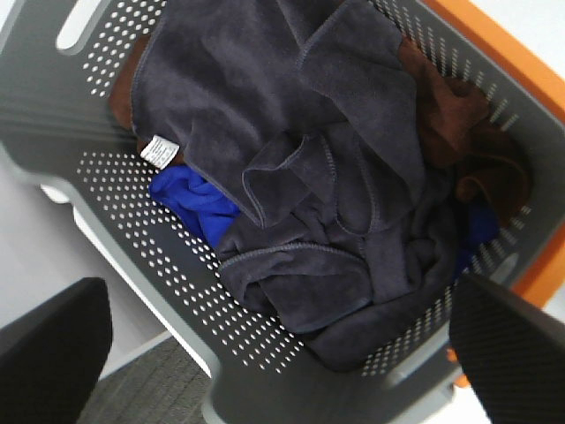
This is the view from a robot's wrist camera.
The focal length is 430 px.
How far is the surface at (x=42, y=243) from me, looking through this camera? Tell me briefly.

About 0.51 meters from the camera.

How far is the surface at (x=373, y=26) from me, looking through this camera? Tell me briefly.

About 0.31 meters from the camera.

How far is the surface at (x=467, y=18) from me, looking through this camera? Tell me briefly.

About 0.21 meters from the camera.

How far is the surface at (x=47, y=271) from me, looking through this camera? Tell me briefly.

About 0.49 meters from the camera.

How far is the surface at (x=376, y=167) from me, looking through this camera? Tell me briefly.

About 0.35 meters from the camera.

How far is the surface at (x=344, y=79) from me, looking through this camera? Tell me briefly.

About 0.30 meters from the camera.

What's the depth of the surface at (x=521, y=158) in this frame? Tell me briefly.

0.31 meters or so.

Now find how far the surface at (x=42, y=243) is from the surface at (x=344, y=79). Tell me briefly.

Best guess: 0.41 meters.

